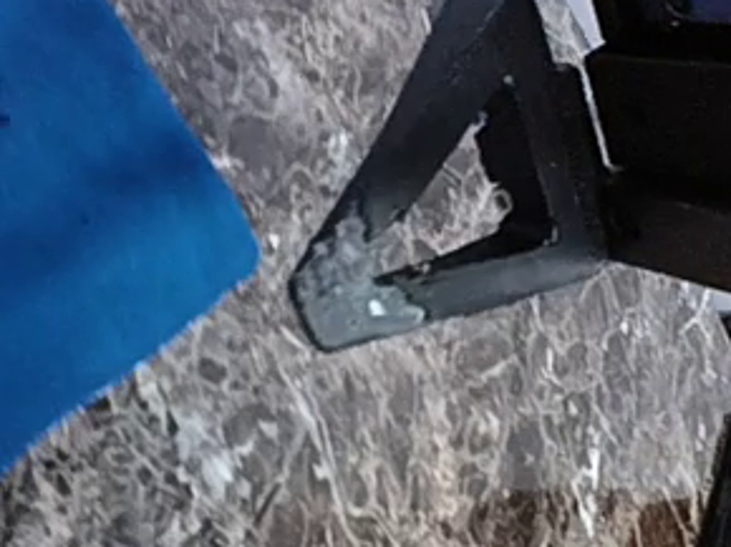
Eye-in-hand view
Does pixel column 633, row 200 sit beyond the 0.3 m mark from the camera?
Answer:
No
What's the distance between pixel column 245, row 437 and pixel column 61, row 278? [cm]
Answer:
Around 7.4 cm, point to point.
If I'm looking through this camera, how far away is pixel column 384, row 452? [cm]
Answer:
Roughly 27.8 cm.
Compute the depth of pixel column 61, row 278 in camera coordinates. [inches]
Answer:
7.5 in, roughly.
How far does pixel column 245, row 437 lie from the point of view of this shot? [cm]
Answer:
Close to 23.7 cm.
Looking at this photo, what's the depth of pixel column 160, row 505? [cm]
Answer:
Approximately 20.9 cm.
